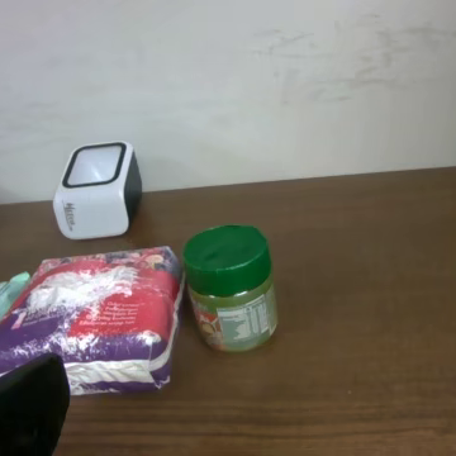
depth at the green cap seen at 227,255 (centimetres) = 30.4
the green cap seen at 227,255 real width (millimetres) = 64
